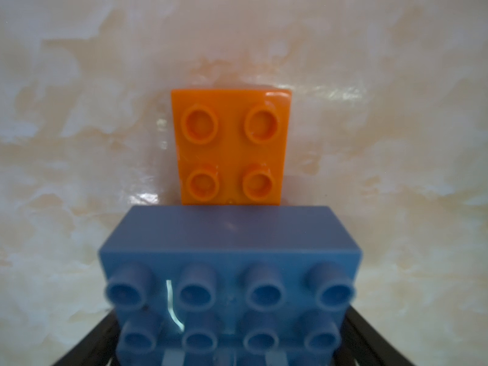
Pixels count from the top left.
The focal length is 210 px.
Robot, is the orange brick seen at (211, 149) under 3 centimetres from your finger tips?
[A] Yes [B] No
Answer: B
